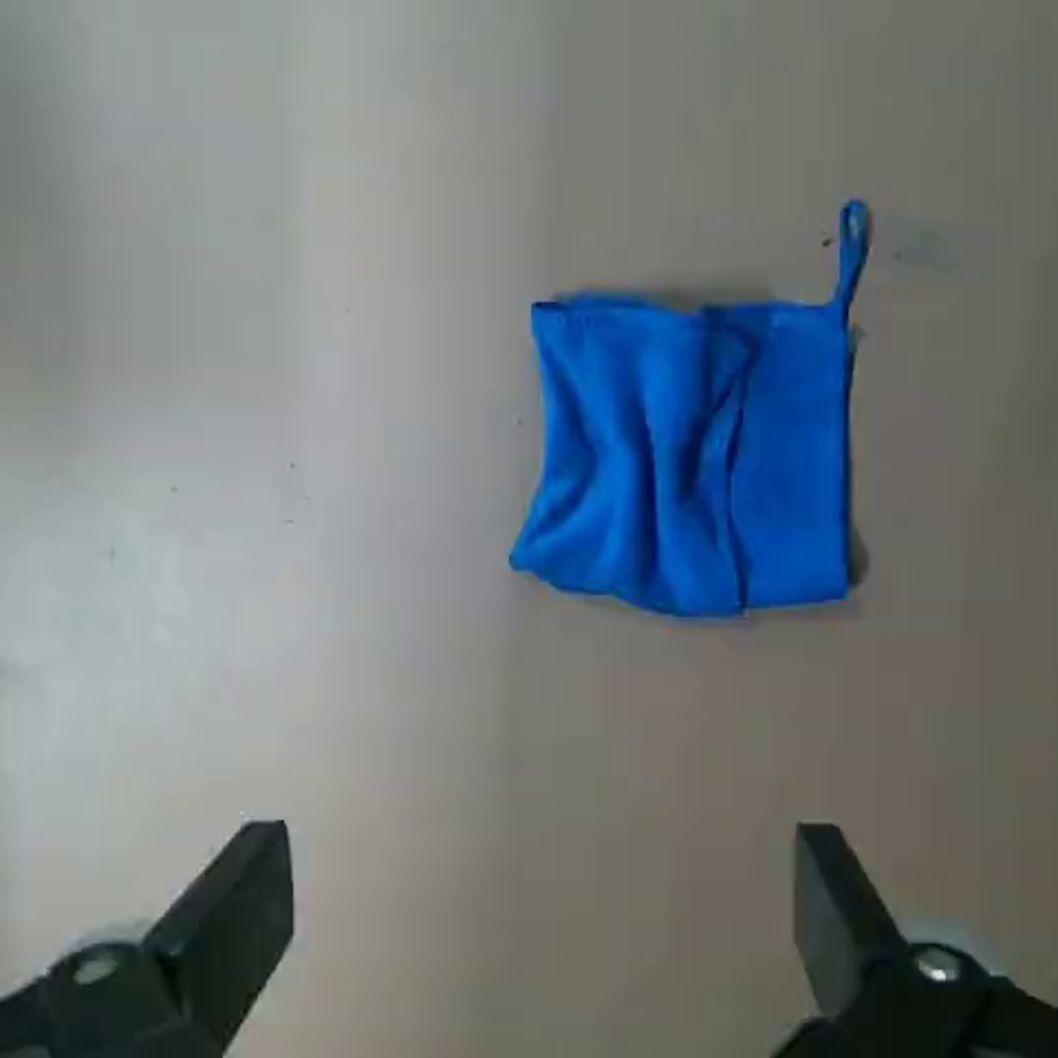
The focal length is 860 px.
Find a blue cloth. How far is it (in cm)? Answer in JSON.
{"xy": [693, 486], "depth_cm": 40.4}
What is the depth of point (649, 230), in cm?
38.9
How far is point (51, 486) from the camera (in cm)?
43.1
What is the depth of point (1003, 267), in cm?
38.7
